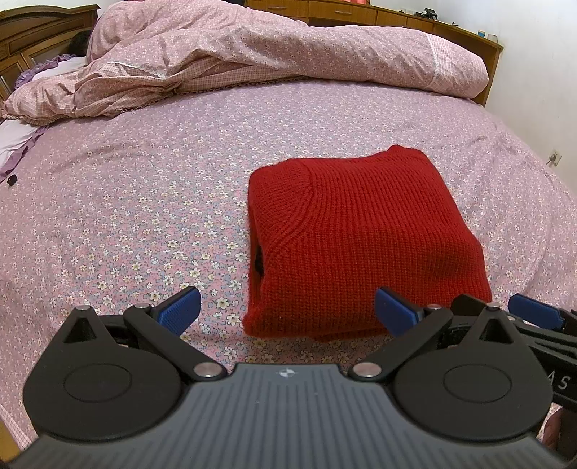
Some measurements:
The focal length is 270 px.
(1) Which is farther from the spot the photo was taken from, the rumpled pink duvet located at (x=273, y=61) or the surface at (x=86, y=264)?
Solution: rumpled pink duvet located at (x=273, y=61)
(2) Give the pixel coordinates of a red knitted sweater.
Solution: (x=360, y=235)
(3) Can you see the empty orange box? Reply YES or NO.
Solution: NO.
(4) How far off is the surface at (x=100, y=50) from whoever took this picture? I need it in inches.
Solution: 31.3
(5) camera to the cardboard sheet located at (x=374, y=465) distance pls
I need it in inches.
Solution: Not visible.
